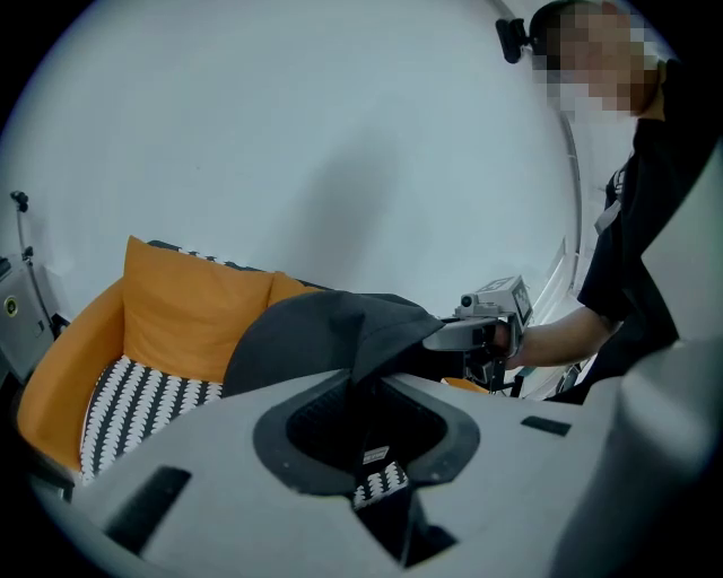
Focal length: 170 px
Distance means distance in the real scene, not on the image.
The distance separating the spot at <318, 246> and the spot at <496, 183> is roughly 0.98 m.
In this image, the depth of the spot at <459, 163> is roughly 0.58 m.
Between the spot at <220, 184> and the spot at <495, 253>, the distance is 1.43 m.
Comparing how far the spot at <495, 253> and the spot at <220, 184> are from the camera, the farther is the spot at <495, 253>.
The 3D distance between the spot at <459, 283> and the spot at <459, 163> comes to 0.65 m.
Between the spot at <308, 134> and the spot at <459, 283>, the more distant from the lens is the spot at <459, 283>.
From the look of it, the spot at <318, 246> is 0.59 m from the camera.
